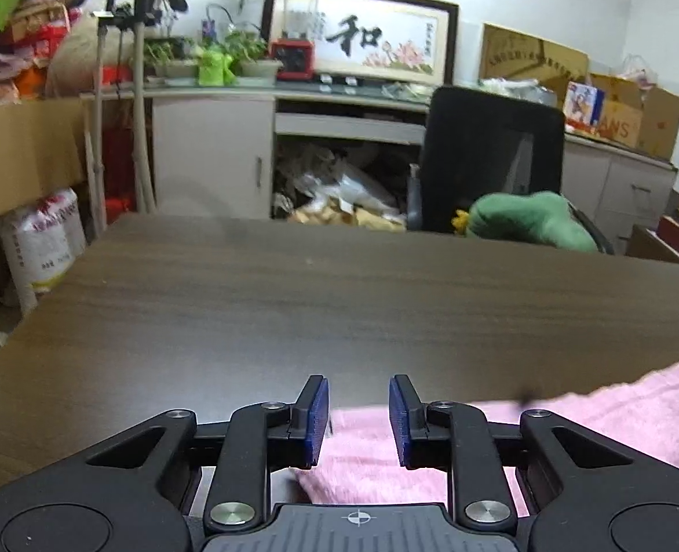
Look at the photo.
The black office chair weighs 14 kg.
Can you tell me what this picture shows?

A black two-fingered gripper is held over a dark wooden table with a pink cloth on it, in a cluttered room with a chair, a long cabinet, potted plants and cardboard boxes behind.

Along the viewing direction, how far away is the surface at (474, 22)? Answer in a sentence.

The surface at (474, 22) is at a depth of 164.8 centimetres.

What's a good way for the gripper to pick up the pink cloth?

Pinch a raised fold of the fabric between the fingers and lift it gently.

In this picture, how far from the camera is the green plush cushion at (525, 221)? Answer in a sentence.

The distance between the lens and the green plush cushion at (525, 221) is 110.7 centimetres.

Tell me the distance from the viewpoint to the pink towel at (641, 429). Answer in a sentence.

Along the camera's viewing axis, the pink towel at (641, 429) is 21.2 centimetres out.

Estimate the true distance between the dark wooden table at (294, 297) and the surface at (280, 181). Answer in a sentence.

The dark wooden table at (294, 297) and the surface at (280, 181) sit about 122.0 centimetres from each other.

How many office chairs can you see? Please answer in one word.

One

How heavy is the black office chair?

The black office chair weighs 14 kg.

